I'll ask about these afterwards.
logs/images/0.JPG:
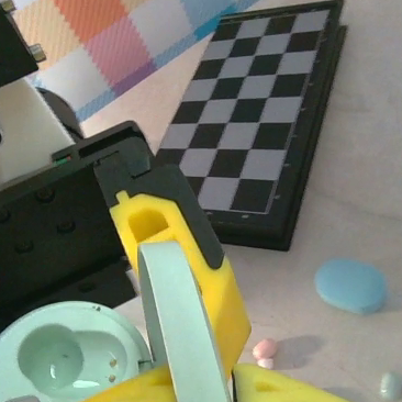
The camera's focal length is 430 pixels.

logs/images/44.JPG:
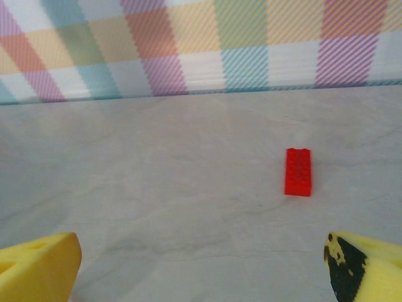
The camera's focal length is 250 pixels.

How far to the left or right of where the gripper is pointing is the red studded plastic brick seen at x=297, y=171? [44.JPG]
right 0.122 m
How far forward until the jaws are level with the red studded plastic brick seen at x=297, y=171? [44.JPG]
0.197 m
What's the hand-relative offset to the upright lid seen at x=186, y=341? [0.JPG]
left 0.005 m, up 0.024 m and back 0.014 m
